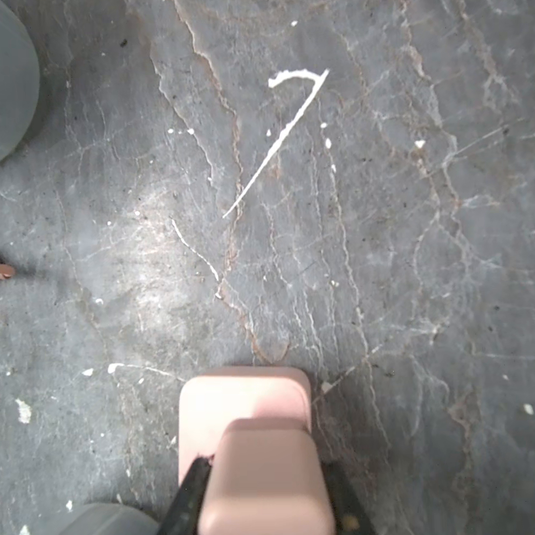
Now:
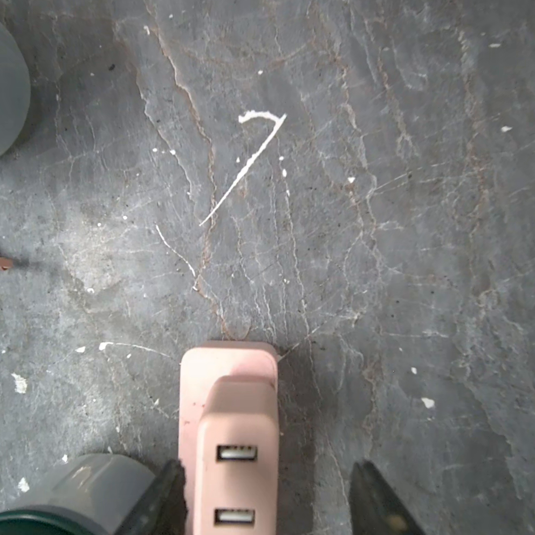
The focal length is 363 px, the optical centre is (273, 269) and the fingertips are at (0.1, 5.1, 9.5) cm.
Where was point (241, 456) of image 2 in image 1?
out of view
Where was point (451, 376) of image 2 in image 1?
out of view
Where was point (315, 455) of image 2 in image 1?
[382, 527]
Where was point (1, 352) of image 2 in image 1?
[6, 374]
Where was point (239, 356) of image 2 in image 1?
[260, 389]
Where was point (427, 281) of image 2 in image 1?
out of view
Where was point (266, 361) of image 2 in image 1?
[296, 396]
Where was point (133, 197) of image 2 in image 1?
[146, 188]
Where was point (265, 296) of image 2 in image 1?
[306, 304]
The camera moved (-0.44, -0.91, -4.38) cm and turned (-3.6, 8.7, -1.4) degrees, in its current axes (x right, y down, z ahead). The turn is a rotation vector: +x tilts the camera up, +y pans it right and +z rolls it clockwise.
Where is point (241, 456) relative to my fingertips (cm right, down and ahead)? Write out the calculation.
In image 1: out of view, so can't triangulate
Depth ≈ 11.8 cm
Right of the camera ≈ -1.0 cm
Down from the camera ≈ 5.7 cm
From the fingertips = (right, down, depth) − fingertips = (-1.0, 5.7, 11.8) − (0.1, 5.1, 9.5) = (-1.1, 0.6, 2.3) cm
Would the fingertips close on that exact spot? no
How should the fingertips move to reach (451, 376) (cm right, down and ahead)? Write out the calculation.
In image 1: out of view, so can't triangulate
Depth ≈ 18.2 cm
Right of the camera ≈ 9.0 cm
Down from the camera ≈ 5.0 cm
From the fingertips = (right, down, depth) − fingertips = (9.0, 5.0, 18.2) − (0.1, 5.1, 9.5) = (8.9, -0.1, 8.7) cm
Would the fingertips close on that exact spot? no
